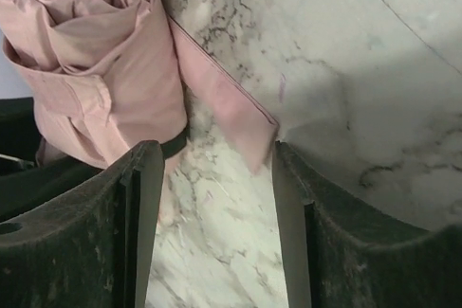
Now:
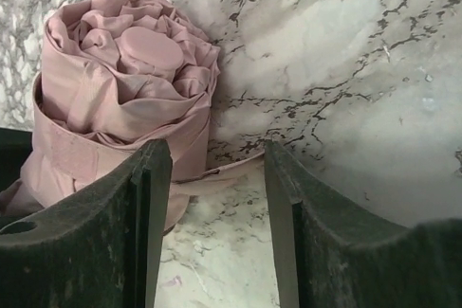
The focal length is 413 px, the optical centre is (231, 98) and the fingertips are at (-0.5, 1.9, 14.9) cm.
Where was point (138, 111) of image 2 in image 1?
[78, 31]
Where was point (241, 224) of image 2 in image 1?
[226, 123]
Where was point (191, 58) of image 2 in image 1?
out of view
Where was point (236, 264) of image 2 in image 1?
[237, 160]
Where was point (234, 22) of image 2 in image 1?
out of view
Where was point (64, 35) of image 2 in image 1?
out of view
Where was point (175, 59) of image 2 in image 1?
out of view
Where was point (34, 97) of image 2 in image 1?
[9, 53]
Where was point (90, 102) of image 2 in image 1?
[37, 36]
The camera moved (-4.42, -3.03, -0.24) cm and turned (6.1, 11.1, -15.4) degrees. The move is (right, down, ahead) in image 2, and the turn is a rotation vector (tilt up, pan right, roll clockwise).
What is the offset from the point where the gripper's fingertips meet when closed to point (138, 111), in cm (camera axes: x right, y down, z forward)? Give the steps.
Same point in image 1: (78, 31)
Lens distortion: small
Without the rotation = (78, 31) rotated by (-6.1, -11.1, 15.4) degrees = (4, 19)
Disparity in x = 4 - 138 = -134 px
Pixels from centre = 4 - 231 = -227 px
Depth = (focal length × move right - pixels from centre × move ahead) / disparity = (413 × (-4.42) - (-227) × (-0.24)) / (-134) = (-1825.46 - 54.48) / (-134) = -1879.94 / (-134) = 14.0 cm
Right of the camera = (x - centre x) × depth / focal length = (138 - 231) × 14.0 / 413 = -3.2 cm
Down from the camera = (y - centre y) × depth / focal length = (111 - 98) × 14.0 / 413 = 0.4 cm
Offset = (right, down, depth) - fingertips = (-3.2, 0.4, 14.0) - (-0.5, 1.9, 14.9) = (-2.7, -1.5, -0.9) cm
If I closed now, would that point be between the fingertips? maybe
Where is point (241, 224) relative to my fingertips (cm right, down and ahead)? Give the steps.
Same point in image 1: (226, 123)
Lens distortion: small
Without the rotation = (226, 123) rotated by (-6.1, -11.1, 15.4) degrees = (132, 155)
Disparity in x = 132 - 241 = -109 px
Pixels from centre = 132 - 231 = -99 px
Depth = (focal length × move right - pixels from centre × move ahead) / disparity = (413 × (-4.42) - (-99) × (-0.24)) / (-109) = (-1825.46 - 23.76) / (-109) = -1849.22 / (-109) = 17.0 cm
Right of the camera = (x - centre x) × depth / focal length = (241 - 231) × 17.0 / 413 = 0.4 cm
Down from the camera = (y - centre y) × depth / focal length = (224 - 98) × 17.0 / 413 = 5.2 cm
Offset = (right, down, depth) - fingertips = (0.4, 5.2, 17.0) - (-0.5, 1.9, 14.9) = (0.9, 3.3, 2.1) cm
If I closed now, would that point be between the fingertips? no
